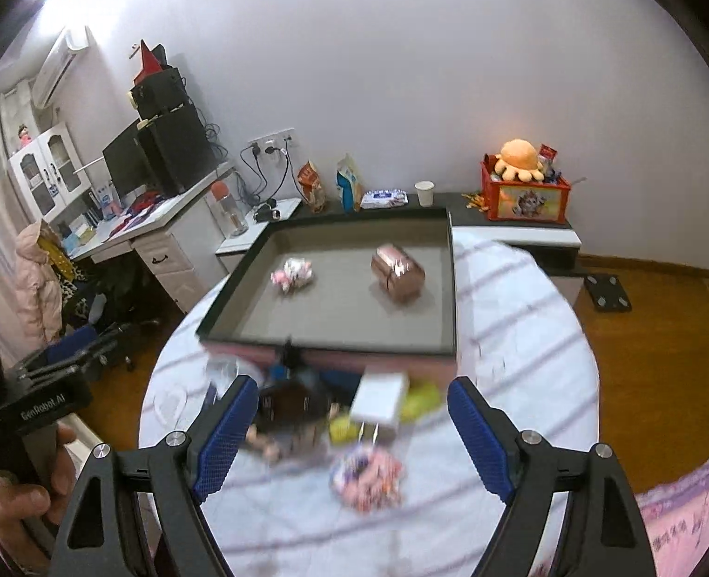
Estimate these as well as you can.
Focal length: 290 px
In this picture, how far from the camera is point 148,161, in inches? About 35.5 inches.
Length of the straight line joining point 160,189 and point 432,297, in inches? Best guess: 49.1 inches.
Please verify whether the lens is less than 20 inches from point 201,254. no
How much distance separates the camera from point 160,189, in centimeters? Around 100.6 centimeters.
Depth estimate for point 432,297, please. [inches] About 12.9 inches.
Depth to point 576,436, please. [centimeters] Its depth is about 17.0 centimeters.
